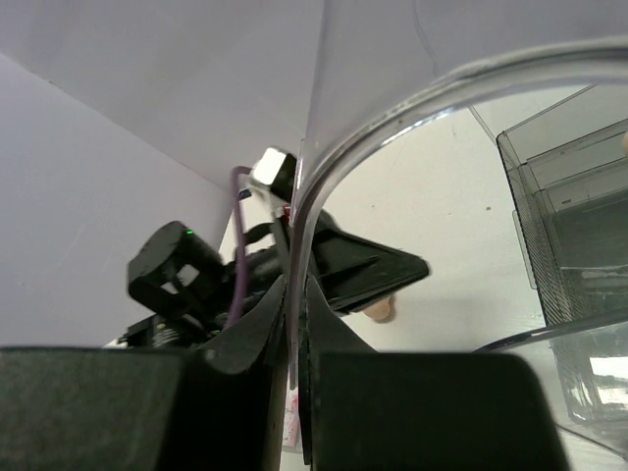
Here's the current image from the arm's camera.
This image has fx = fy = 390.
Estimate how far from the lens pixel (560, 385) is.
It's roughly 358 mm from the lens.
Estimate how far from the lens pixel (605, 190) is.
It's roughly 367 mm from the lens.
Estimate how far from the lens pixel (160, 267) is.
It's roughly 296 mm from the lens.
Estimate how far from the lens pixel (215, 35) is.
It's roughly 640 mm from the lens.
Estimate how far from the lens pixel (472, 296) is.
It's roughly 467 mm from the lens.
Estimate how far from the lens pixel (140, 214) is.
It's roughly 939 mm from the lens.
